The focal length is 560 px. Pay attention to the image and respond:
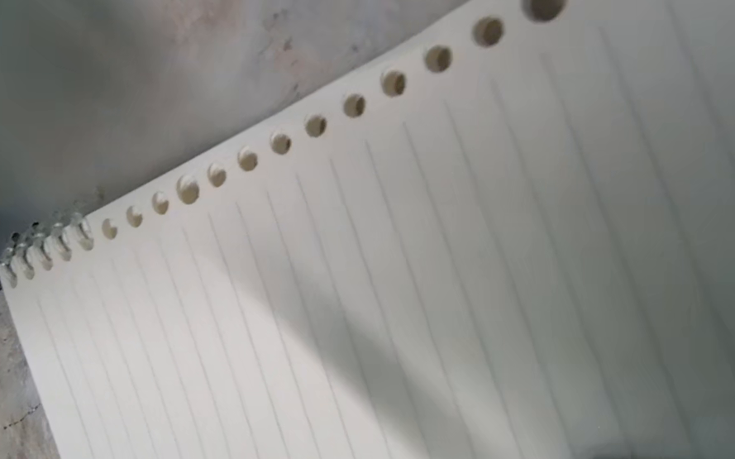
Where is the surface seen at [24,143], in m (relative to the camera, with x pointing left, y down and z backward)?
(0.114, -0.026, -0.168)

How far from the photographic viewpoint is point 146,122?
14.2 centimetres

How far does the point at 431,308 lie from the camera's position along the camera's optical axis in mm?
116

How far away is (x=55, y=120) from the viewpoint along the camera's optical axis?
0.522 feet

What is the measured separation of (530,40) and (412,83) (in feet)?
0.072

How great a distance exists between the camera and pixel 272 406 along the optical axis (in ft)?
0.446

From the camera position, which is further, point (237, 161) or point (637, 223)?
point (237, 161)

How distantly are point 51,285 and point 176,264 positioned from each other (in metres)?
0.059

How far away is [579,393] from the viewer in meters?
0.107

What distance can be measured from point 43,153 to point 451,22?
133 mm

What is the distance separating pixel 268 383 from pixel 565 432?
6.4 centimetres

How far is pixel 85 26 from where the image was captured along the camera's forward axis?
0.148 meters

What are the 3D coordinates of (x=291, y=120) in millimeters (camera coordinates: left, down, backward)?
(18, -23, -123)

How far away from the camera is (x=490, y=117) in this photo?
10.6 cm

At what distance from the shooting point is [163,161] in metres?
0.141

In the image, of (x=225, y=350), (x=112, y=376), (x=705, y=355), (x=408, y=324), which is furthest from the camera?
(x=112, y=376)

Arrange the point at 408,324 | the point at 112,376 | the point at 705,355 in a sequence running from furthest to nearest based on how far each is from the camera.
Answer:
the point at 112,376 > the point at 408,324 > the point at 705,355

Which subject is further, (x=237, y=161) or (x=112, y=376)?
(x=112, y=376)

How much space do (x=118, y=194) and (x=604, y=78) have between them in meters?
0.122

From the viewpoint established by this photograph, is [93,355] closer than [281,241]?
No

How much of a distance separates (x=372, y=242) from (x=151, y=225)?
0.065 meters

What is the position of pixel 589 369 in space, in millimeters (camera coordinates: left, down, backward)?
(-37, 22, -106)

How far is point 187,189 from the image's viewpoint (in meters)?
0.138
